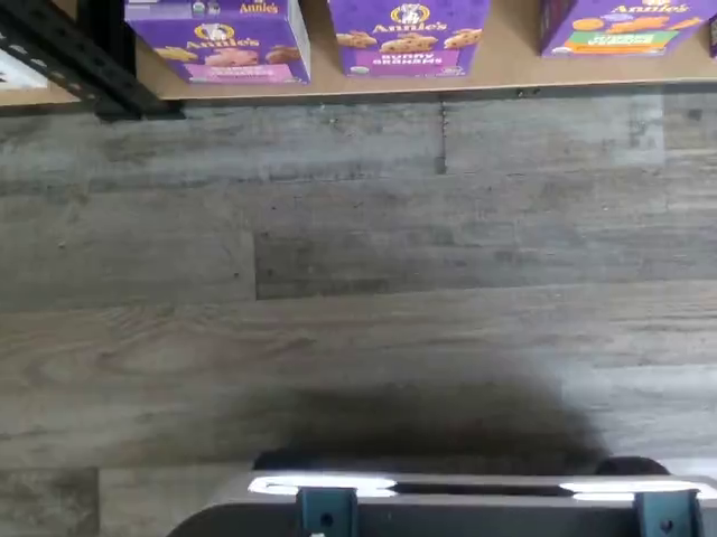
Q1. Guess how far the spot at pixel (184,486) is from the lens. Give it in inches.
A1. 32.3 inches

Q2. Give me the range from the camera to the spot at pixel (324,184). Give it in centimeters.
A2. 83.3 centimeters

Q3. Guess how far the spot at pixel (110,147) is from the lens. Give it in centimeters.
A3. 84.7 centimeters

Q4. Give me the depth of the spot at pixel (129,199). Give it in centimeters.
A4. 84.3 centimeters

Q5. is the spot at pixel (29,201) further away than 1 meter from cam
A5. No

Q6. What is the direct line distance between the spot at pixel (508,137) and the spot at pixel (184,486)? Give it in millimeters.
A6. 578 millimeters

